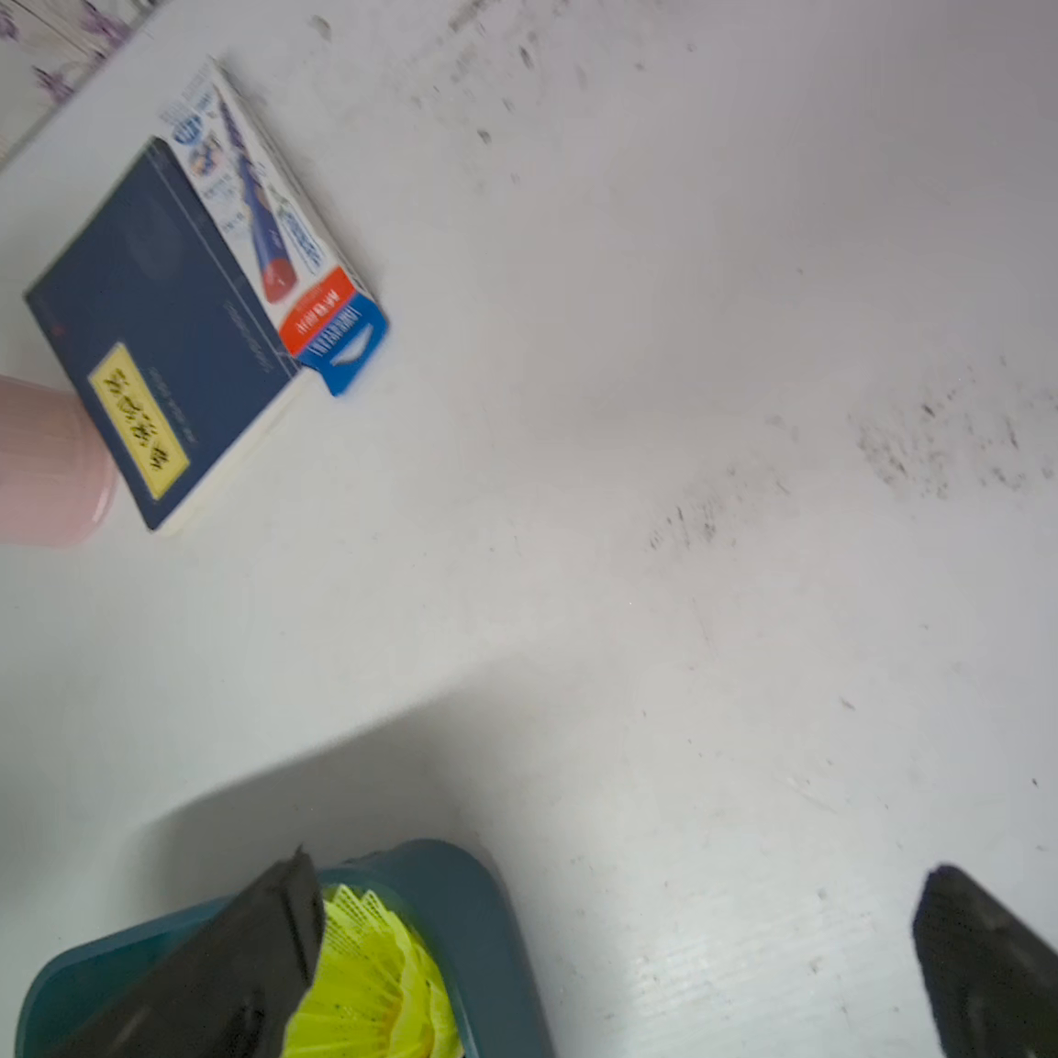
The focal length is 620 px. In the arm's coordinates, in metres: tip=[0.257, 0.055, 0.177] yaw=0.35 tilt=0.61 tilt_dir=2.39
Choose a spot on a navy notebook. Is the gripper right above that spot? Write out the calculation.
Navy notebook: pixel (145, 304)
Where the gripper would land: (724, 708)
Error right in the image ≈ -0.329 m
Error up in the image ≈ 0.198 m
Image right, in the arm's axes = (cos(yaw), sin(yaw)) = (cos(0.35), sin(0.35)) = (0.939, 0.343)
Image up, in the arm's axes = (-sin(yaw), cos(yaw)) = (-0.343, 0.939)
Move = error right × image right + error up × image up = -0.329 × (0.939, 0.343) + 0.198 × (-0.343, 0.939) = (-0.377, 0.073) m
New position = tip + move = (0.257, 0.055) + (-0.377, 0.073) = (-0.120, 0.128) m
Distance to move = √((-0.377)² + 0.073²) = 0.384 m
Lined up (within 0.02 m)? 0.384 ≥ 0.02, so no
